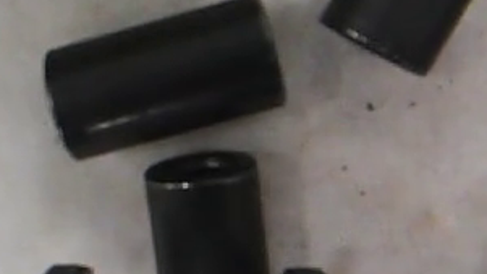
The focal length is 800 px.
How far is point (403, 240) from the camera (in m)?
0.140
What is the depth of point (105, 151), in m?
0.126
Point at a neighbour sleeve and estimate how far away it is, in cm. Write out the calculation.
Position in the image: (167, 73)
Endpoints: (53, 109), (276, 47)
Size in the image = √((276 − 53)² + (109 − 47)²) = 231 px
True size ≈ 3.5 cm
Depth = focal length × true size ÷ size in the image = 800 × 3.5 ÷ 231 = 12.1 cm
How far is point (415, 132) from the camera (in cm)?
13.6
